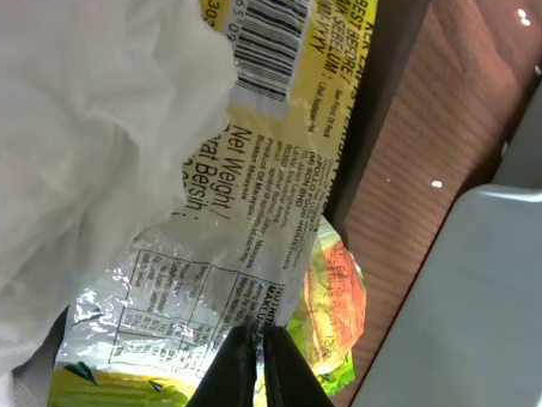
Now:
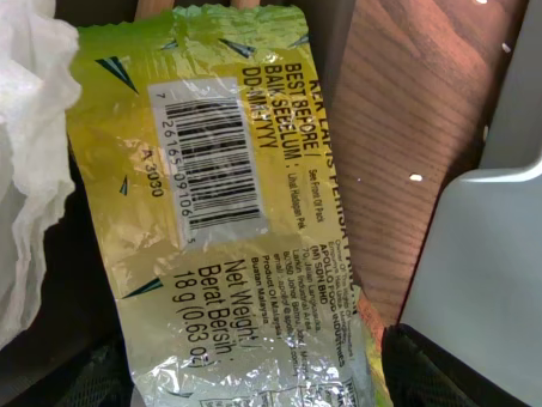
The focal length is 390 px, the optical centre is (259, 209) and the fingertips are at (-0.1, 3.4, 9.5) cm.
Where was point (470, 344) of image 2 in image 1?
[461, 339]
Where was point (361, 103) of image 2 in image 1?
[403, 109]
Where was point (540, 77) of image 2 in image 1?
out of view
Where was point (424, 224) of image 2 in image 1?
[435, 227]
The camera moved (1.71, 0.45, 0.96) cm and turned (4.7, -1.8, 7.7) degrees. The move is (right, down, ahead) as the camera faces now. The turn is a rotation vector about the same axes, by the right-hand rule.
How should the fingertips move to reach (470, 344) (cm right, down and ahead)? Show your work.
Same point in image 1: (461, 339)
Lens distortion: small
With the camera's turn undone = (461, 339) rotated by (-4.7, 1.8, -7.7) degrees = (502, 347)
Parallax in x = 502 - 470 = 32 px
Pixels from centre = 502 - 259 = 243 px
Depth = (focal length × move right - pixels from centre × move ahead) / parallax = (390 × 1.71 - 243 × 0.96) / 32 = (666.9 - 233.28) / 32 = 433.62 / 32 = 13.6 cm
Right of the camera ≈ 7.5 cm
Down from the camera ≈ 4.8 cm
From the fingertips = (right, down, depth) - fingertips = (7.5, 4.8, 13.6) - (-0.1, 3.4, 9.5) = (7.6, 1.4, 4.1) cm
Would the fingertips close on that exact spot? no
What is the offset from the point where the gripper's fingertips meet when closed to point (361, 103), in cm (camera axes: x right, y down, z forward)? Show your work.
Same point in image 1: (403, 109)
Lens distortion: small
With the camera's turn undone = (403, 109) rotated by (-4.7, 1.8, -7.7) degrees = (402, 123)
Parallax in x = 402 - 361 = 41 px
Pixels from centre = 402 - 259 = 143 px
Depth = (focal length × move right - pixels from centre × move ahead) / parallax = (390 × 1.71 - 143 × 0.96) / 41 = (666.9 - 137.28) / 41 = 529.62 / 41 = 12.9 cm
Right of the camera = (x - centre x) × depth / focal length = (361 - 259) × 12.9 / 390 = 3.4 cm
Down from the camera = (y - centre y) × depth / focal length = (103 - 209) × 12.9 / 390 = -3.5 cm
From the fingertips = (right, down, depth) - fingertips = (3.4, -3.5, 12.9) - (-0.1, 3.4, 9.5) = (3.5, -6.9, 3.4) cm
Would the fingertips close on that exact spot? no
